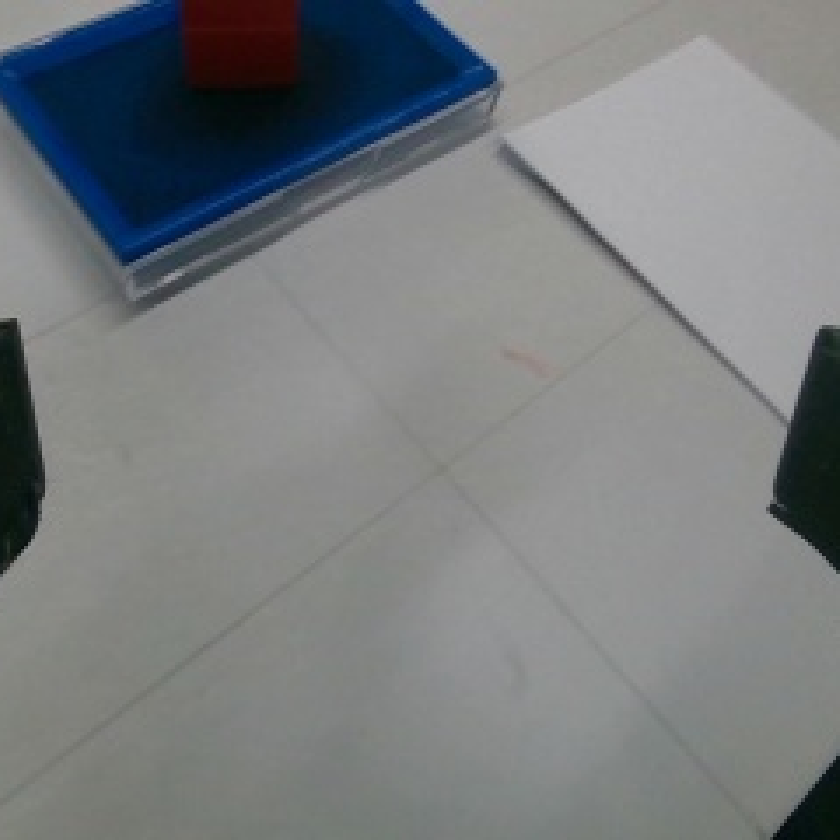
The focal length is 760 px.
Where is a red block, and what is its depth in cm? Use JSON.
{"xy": [239, 40], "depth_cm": 21.4}
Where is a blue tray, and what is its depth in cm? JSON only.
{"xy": [225, 131], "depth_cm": 21.8}
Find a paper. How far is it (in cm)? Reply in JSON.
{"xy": [771, 229], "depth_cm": 24.1}
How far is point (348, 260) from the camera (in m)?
0.219
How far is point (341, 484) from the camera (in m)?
0.188
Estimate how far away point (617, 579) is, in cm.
18.4
